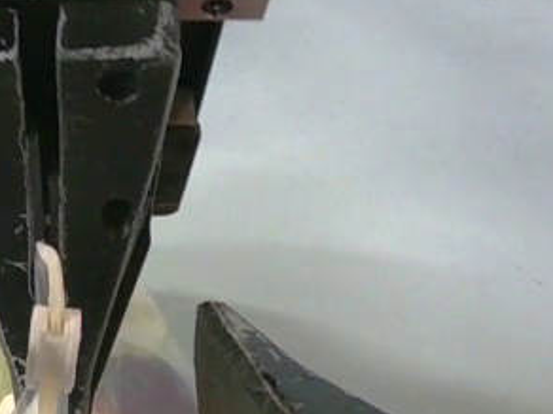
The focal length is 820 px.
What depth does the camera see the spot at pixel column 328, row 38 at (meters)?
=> Approximately 0.504 m
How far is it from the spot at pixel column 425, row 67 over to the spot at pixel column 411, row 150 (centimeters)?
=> Approximately 5.5 cm
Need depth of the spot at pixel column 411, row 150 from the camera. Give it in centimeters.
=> Approximately 48.7 cm
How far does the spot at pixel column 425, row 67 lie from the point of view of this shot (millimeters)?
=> Approximately 509 mm
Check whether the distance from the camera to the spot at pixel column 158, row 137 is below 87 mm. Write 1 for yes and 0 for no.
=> 0
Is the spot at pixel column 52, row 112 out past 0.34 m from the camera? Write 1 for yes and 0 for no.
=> 0
